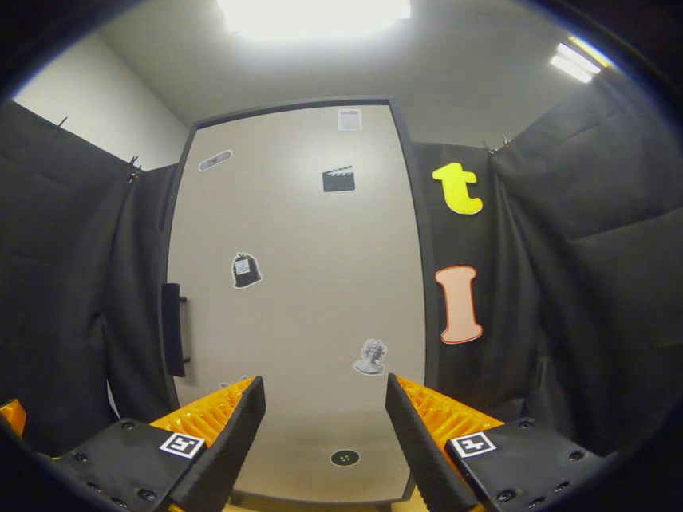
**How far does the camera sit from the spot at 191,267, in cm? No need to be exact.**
30 centimeters

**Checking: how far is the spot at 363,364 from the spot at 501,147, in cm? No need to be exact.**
113 centimeters

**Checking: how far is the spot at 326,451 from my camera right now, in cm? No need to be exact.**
25 centimeters

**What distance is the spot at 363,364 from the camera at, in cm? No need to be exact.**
27 centimeters

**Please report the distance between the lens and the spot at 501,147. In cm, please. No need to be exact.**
86 centimeters

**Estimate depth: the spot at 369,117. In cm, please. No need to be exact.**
34 centimeters

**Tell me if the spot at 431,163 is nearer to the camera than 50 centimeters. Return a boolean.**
False

